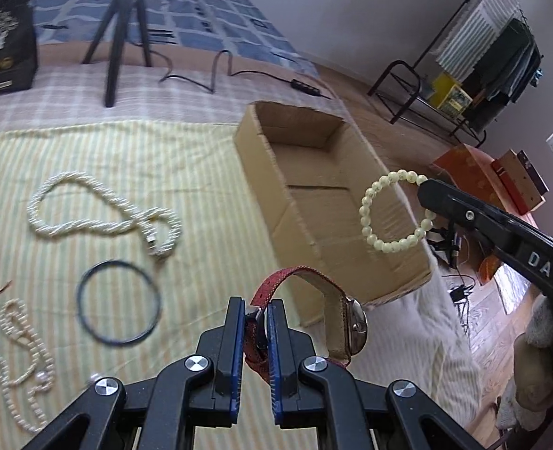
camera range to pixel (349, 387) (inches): 2.6
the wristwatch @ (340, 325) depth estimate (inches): 5.3
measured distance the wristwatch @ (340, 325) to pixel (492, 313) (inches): 59.9
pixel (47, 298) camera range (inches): 6.6
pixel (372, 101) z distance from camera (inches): 71.6
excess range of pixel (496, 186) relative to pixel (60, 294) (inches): 44.6
